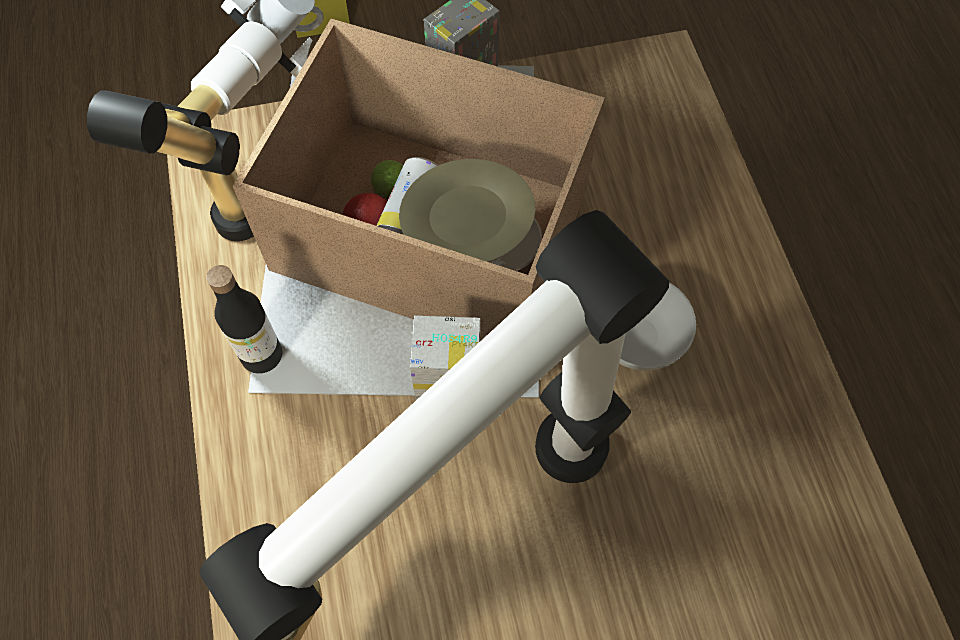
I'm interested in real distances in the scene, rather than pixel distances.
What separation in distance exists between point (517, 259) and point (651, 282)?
646 millimetres

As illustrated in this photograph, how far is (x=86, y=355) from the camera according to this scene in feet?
6.877

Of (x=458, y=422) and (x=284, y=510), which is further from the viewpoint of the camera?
(x=284, y=510)

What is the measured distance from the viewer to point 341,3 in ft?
8.029

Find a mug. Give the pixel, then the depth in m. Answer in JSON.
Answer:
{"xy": [284, 16], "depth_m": 1.308}

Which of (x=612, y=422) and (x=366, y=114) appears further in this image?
(x=366, y=114)

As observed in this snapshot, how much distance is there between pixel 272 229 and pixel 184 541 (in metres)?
1.002

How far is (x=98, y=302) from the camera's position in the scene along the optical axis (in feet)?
7.077

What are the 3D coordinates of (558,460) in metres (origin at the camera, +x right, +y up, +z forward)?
(0.103, -0.184, 1.161)

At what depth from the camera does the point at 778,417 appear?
1225 mm

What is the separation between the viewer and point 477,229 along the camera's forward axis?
1205 millimetres

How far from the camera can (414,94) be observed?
1310 millimetres

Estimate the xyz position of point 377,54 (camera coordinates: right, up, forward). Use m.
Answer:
(-0.146, 0.377, 1.260)

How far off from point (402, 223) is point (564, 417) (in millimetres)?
364

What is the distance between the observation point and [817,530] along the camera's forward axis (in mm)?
1158

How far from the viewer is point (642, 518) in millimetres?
1163

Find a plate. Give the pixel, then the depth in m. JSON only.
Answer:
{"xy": [469, 208], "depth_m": 1.226}

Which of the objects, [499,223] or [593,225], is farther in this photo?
[499,223]

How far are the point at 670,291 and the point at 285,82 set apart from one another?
1570mm
